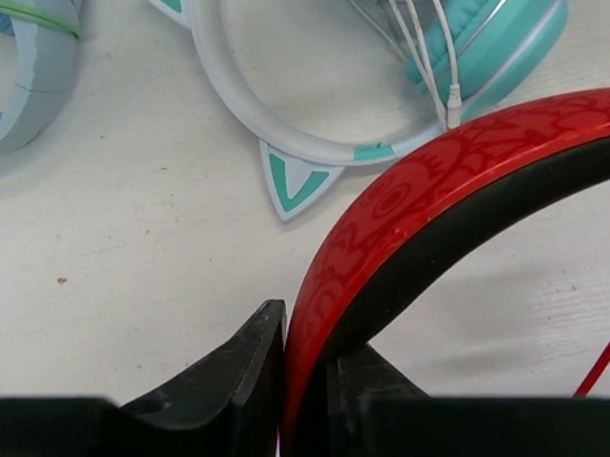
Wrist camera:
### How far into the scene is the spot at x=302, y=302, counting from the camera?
4.3 inches

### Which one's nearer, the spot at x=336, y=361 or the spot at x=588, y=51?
the spot at x=336, y=361

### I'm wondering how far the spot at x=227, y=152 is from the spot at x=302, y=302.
9.5 inches

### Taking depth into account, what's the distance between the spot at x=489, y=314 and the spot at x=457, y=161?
9.6 inches

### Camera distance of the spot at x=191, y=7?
11.5 inches

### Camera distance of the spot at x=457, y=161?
3.8 inches

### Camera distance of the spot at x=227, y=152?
13.3 inches

